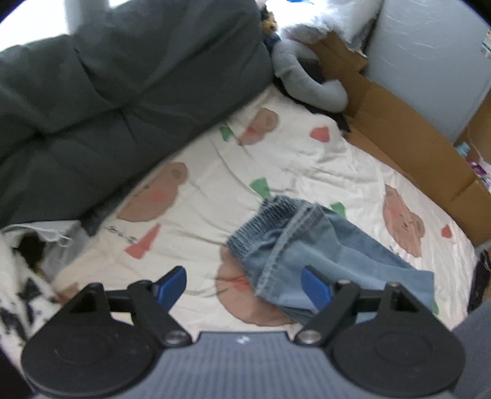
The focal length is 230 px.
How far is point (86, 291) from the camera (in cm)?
7.9
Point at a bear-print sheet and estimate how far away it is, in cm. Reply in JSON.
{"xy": [272, 149], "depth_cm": 60.4}
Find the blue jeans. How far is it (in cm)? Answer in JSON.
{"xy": [290, 234], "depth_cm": 40.7}
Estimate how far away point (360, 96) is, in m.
0.687
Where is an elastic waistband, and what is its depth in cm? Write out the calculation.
Position in the image: (276, 211)
Endpoints: (233, 254), (289, 197)
Apparent size = sqrt((289 - 233)^2 + (254 - 197)^2) = 80 px
Actual size ≈ 15.3 cm
Distance = focal length * actual size / apparent size = 230 * 15.3 / 80 = 44.0 cm
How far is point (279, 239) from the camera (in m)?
0.446
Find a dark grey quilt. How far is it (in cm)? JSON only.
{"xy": [94, 104], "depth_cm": 33.4}
